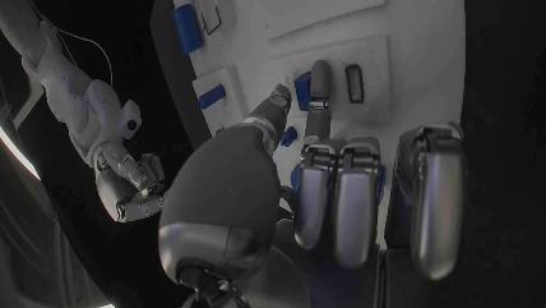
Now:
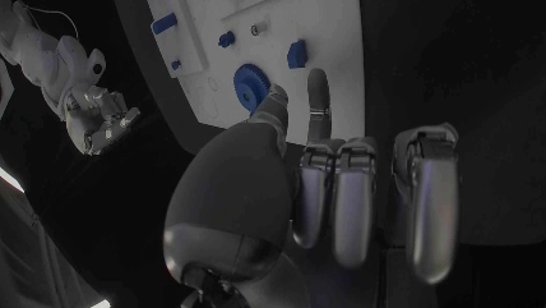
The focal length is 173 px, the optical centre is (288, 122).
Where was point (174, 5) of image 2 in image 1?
[222, 77]
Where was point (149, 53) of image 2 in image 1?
[188, 101]
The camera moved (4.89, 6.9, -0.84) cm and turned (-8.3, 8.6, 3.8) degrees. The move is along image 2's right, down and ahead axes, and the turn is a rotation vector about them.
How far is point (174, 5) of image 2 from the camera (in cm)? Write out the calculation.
Match in image 1: (222, 77)
Lens distortion: too large to triangulate
Depth ≈ 20.3 cm
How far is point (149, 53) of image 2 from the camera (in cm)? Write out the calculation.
Match in image 1: (188, 101)
Lens distortion: too large to triangulate
Depth ≈ 36.2 cm
